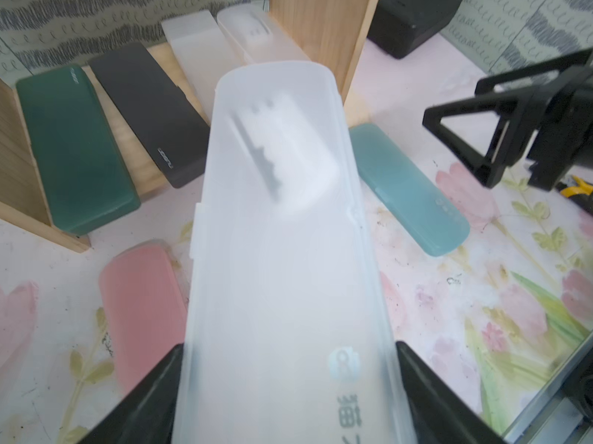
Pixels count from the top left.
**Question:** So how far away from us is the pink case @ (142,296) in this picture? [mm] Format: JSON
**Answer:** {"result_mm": 273}

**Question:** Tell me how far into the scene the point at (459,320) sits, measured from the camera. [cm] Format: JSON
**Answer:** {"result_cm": 31.6}

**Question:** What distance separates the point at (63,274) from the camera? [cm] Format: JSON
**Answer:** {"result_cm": 28.9}

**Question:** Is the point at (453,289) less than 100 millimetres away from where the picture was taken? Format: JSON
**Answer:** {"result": false}

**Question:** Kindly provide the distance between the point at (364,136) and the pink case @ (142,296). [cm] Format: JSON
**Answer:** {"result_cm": 36.2}

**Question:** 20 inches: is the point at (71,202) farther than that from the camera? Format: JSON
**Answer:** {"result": false}

